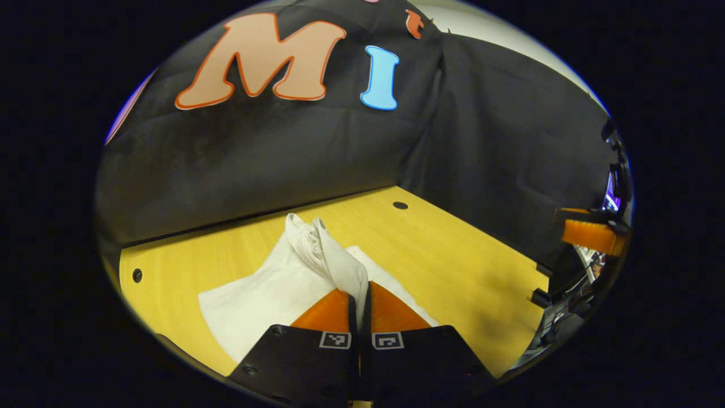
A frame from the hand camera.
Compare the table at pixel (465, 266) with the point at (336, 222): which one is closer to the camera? The table at pixel (465, 266), by the look of it.
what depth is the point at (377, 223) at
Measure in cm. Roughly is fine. Somewhere near 50 centimeters.
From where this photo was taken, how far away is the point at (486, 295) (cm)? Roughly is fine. That's 26 centimeters.
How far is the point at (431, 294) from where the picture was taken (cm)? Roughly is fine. I'd estimate 27 centimeters.
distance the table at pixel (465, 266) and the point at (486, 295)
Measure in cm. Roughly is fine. They're about 10 centimeters apart.
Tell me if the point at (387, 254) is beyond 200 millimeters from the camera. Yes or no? Yes
